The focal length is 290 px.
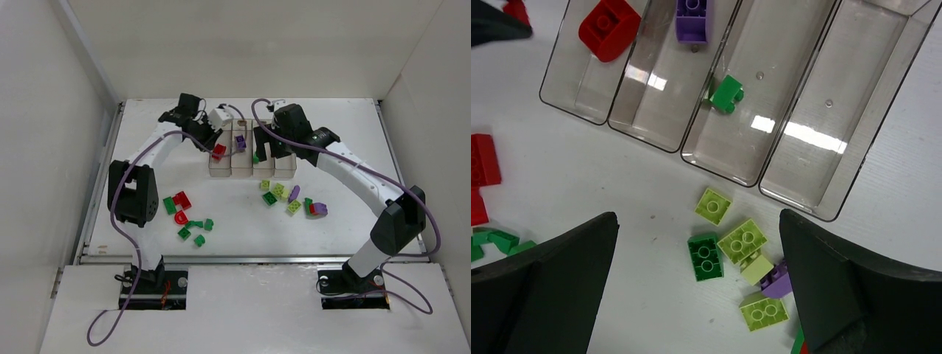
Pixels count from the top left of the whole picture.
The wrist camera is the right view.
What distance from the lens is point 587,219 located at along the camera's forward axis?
35.8 centimetres

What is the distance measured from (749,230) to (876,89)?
20.1 cm

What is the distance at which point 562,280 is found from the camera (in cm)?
9.3

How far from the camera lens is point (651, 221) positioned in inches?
13.71

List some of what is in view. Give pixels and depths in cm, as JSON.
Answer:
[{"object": "red lego", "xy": [609, 28], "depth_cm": 29.3}]

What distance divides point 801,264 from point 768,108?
0.776 ft

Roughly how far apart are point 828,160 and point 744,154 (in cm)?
9.1

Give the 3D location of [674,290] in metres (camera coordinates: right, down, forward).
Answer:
(-0.041, 0.135, 0.352)

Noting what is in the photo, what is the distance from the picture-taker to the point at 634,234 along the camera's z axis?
35.2 cm

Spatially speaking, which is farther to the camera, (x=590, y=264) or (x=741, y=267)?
(x=741, y=267)

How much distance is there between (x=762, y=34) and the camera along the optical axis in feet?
1.029

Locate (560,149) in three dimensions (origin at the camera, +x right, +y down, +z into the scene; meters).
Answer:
(-0.181, -0.036, 0.354)

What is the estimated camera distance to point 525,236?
370 millimetres

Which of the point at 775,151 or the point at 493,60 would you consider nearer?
the point at 775,151

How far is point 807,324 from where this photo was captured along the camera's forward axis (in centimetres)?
10.9

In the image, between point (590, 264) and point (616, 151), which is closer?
point (590, 264)

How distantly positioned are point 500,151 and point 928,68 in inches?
19.73

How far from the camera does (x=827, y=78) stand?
1.015 feet
